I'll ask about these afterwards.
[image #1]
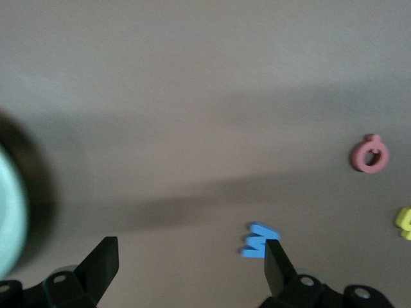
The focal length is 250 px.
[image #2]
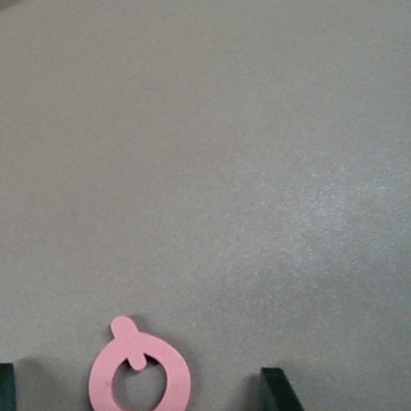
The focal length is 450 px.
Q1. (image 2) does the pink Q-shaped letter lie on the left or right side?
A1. Left

